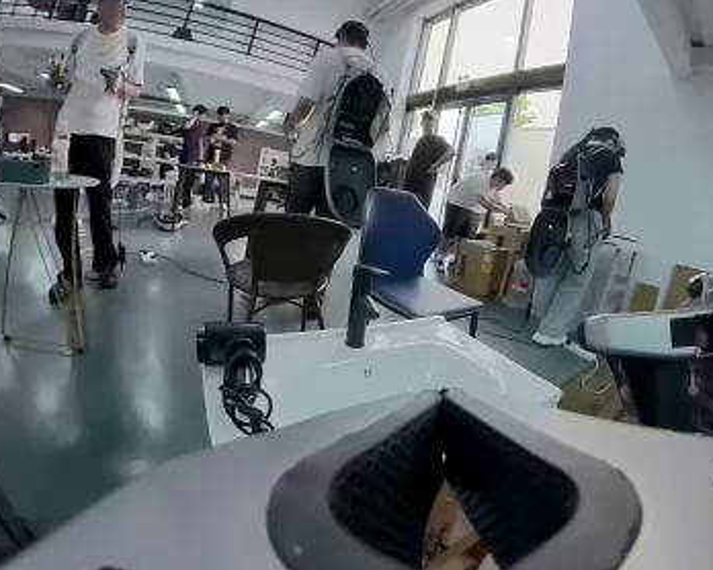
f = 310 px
* **distance camera to the spot at <609, 169>:** 1.40 meters
* **distance camera to the spot at <462, 372>:** 0.63 meters
* **distance camera to the spot at <388, 181>:** 4.66 meters
